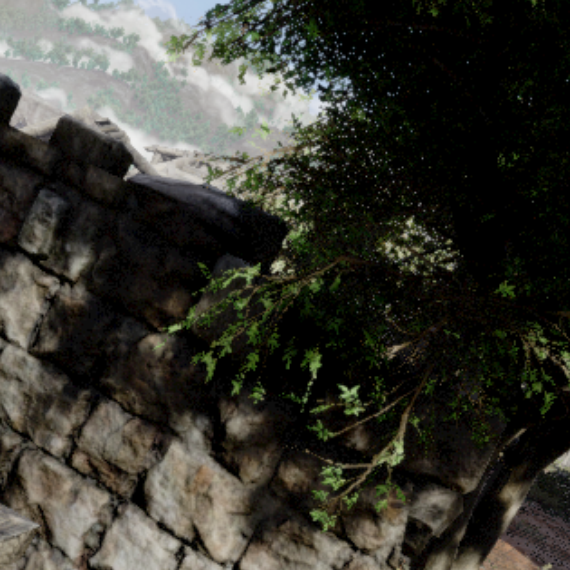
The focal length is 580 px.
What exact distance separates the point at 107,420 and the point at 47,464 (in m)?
0.41

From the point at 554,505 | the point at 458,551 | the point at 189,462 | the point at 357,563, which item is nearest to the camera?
the point at 357,563

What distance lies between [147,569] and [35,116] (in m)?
43.1

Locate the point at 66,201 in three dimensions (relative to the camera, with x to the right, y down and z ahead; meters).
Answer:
(-1.10, -0.41, 2.84)

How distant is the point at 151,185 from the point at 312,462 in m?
1.54

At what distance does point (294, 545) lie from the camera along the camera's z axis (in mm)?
2503

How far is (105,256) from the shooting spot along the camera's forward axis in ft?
9.16

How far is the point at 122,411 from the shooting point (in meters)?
2.69

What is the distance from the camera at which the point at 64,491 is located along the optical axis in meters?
2.68

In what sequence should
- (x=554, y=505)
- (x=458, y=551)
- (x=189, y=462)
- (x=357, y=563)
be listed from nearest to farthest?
1. (x=357, y=563)
2. (x=189, y=462)
3. (x=458, y=551)
4. (x=554, y=505)

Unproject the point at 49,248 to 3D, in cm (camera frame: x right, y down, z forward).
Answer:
(-119, -18, 283)

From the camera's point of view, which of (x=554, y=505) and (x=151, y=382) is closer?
(x=151, y=382)

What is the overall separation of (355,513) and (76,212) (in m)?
1.94

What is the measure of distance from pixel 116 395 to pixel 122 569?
87cm

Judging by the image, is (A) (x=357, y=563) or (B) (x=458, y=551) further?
(B) (x=458, y=551)

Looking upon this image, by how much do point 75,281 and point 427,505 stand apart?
195 centimetres

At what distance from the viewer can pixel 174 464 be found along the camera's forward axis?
263 centimetres

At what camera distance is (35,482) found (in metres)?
2.70

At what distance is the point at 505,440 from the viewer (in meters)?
3.46

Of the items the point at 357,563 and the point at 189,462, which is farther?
the point at 189,462

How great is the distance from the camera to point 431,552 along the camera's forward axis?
3665mm

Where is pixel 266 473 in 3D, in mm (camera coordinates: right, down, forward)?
(-86, 862, 2560)

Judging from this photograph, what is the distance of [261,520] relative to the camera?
2536 millimetres
